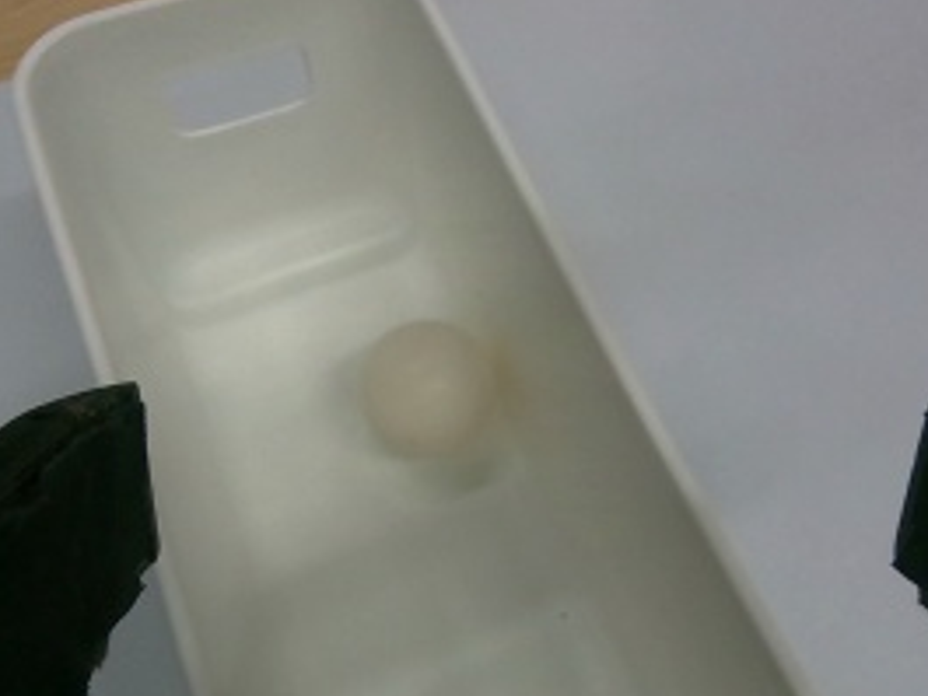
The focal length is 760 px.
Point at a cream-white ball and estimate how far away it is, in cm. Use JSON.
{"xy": [425, 372], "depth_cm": 24.5}
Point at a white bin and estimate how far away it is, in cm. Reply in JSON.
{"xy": [474, 641], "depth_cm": 21.8}
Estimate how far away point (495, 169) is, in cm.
17.3
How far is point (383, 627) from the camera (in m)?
0.219
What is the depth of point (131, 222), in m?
0.221
